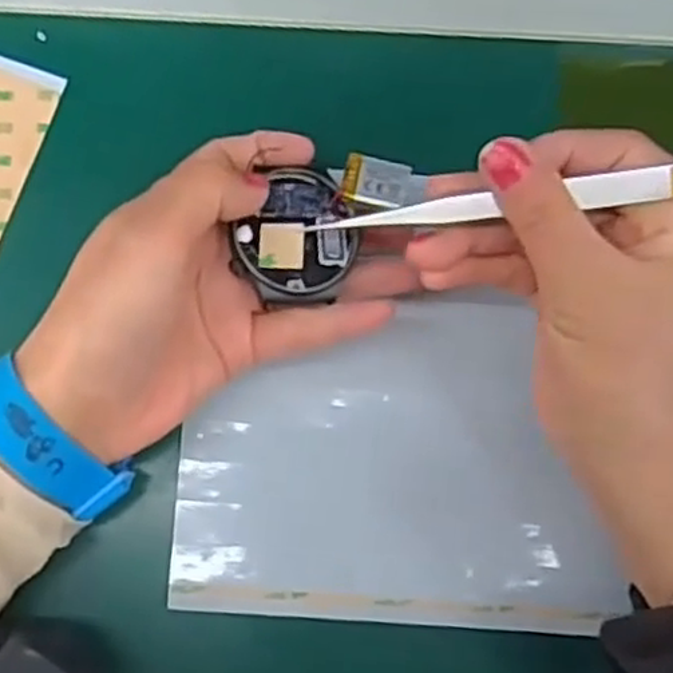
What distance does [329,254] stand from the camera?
32.2 cm

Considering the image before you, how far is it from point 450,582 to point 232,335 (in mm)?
124

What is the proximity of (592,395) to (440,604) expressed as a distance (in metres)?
0.106

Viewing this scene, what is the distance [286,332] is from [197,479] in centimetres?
6.8

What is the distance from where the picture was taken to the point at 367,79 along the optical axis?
1.369 feet

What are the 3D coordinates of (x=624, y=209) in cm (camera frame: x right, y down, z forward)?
(8.8, -3.9, 29.0)

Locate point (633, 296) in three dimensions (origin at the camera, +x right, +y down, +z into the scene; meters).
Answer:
(0.086, -0.011, 0.275)

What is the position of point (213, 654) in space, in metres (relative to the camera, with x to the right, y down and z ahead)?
(-0.046, 0.117, 0.332)

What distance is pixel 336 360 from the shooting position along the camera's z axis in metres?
0.354

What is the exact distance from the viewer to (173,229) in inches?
10.75

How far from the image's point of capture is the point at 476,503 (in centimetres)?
34.6

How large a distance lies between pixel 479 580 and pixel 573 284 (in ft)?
0.410

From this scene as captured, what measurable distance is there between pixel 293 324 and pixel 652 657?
15.0cm

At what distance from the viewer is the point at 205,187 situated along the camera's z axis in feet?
0.925

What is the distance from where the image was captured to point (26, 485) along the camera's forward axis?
0.277m

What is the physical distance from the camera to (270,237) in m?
0.311

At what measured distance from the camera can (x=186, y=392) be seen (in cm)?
30.4
